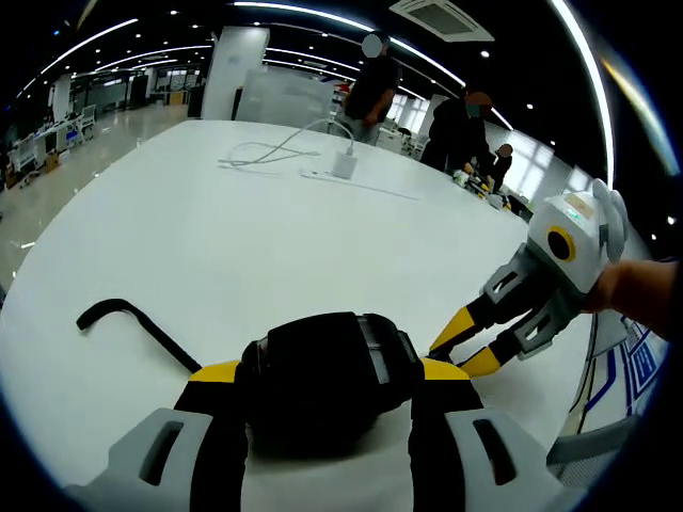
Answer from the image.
* **which nearer the spot at pixel (370, 340) vs the spot at pixel (319, 257):** the spot at pixel (370, 340)
* **camera depth of the spot at pixel (260, 367):** 0.081 m
* **lens-to-spot at pixel (448, 179) distance:** 1.034 m
